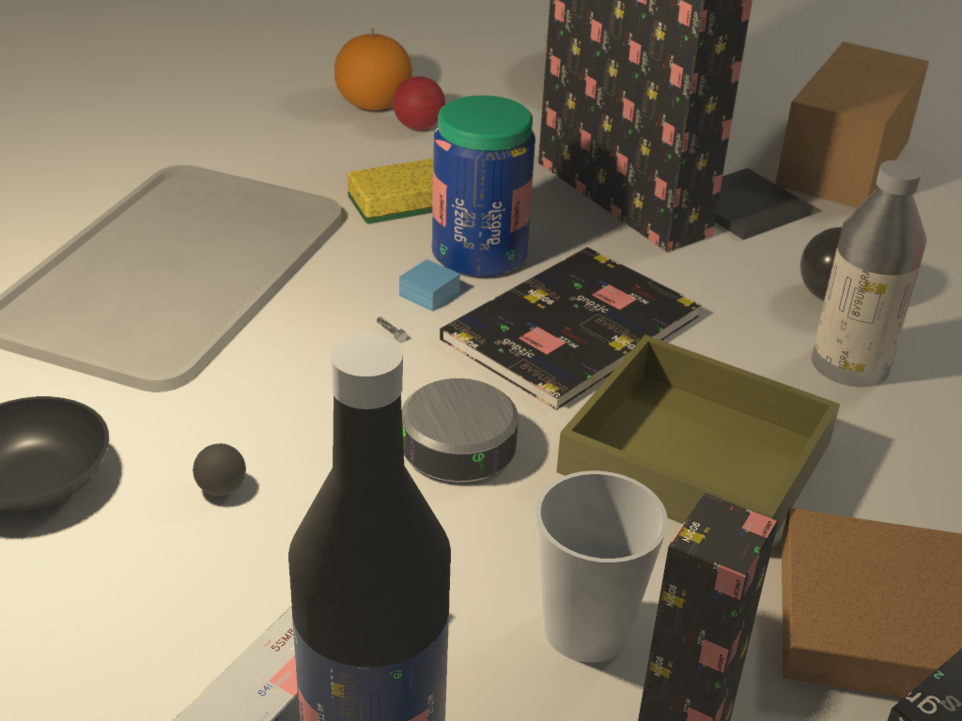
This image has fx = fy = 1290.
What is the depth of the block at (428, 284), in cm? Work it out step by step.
Physical span ≈ 4.7 cm
Endpoints: (404, 273), (454, 296)
Span in the image = √((454 - 404)² + (296 - 273)²) = 55 px
Distance from the camera = focal length × physical span / span in the image = 1290 × 4.7 / 55 = 110.2 cm
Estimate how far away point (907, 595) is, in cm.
81.0
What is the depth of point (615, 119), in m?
1.186
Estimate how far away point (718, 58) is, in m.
1.087
